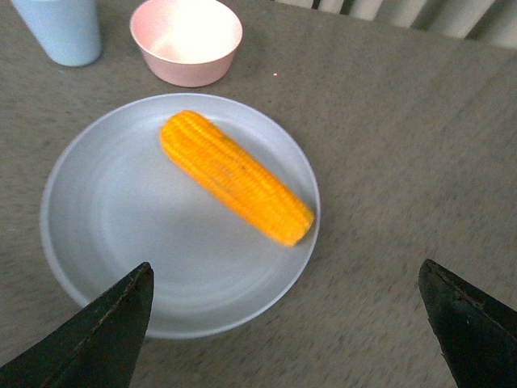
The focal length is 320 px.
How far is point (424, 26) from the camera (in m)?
0.532
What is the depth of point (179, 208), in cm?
28.8
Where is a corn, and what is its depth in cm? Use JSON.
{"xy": [192, 141], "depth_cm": 27.1}
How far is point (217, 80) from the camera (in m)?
0.376
